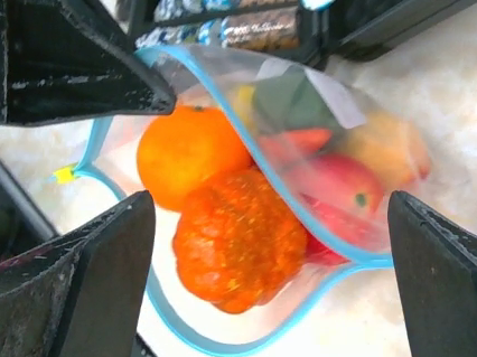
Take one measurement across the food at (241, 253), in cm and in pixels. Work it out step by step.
Physical size ~ 7.4 cm
Endpoints: (192, 191), (275, 295)
Size in the image = sqrt((275 - 192)**2 + (295 - 191)**2) = 133 px
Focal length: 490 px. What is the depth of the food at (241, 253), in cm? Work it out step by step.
Distance = focal length * physical size / size in the image = 490 * 7.4 / 133 = 27.3 cm
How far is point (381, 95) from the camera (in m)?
0.46
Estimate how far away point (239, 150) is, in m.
0.30
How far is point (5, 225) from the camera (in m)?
0.51
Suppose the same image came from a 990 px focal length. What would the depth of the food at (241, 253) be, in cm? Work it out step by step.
Distance = focal length * physical size / size in the image = 990 * 7.4 / 133 = 55.1 cm
